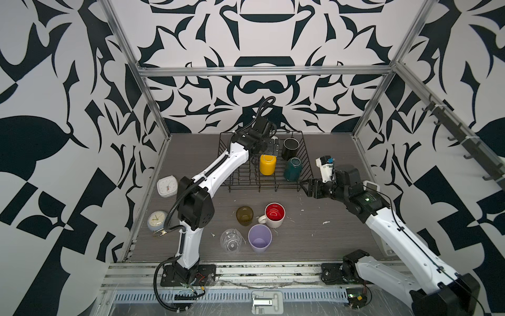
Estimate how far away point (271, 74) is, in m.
0.980
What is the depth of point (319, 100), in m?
1.108
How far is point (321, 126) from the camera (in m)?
1.240
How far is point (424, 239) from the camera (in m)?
0.783
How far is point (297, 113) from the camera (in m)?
1.175
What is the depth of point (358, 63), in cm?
94.6
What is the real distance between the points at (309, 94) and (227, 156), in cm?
71.7
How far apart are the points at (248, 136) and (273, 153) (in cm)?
19.3
